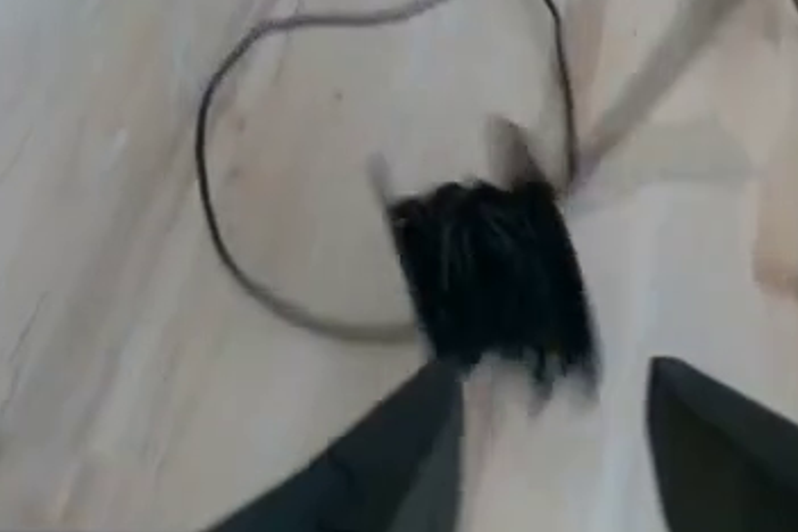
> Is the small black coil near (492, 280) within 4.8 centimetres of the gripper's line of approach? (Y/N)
Y
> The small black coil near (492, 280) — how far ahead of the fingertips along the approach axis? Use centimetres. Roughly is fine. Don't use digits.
nine centimetres
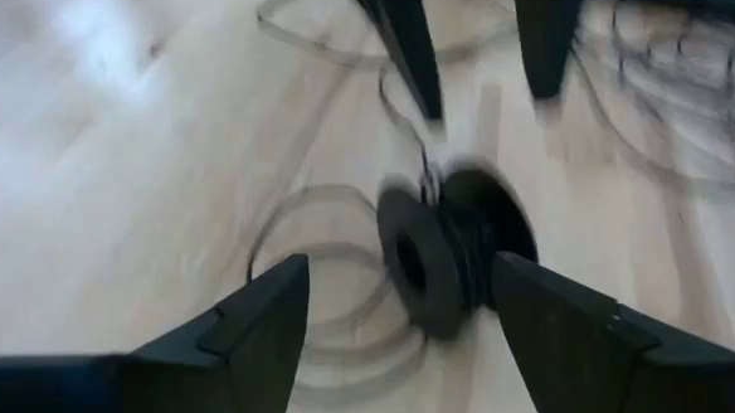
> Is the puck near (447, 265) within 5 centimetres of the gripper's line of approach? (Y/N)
Y
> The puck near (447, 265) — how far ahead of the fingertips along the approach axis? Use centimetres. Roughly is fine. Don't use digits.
four centimetres
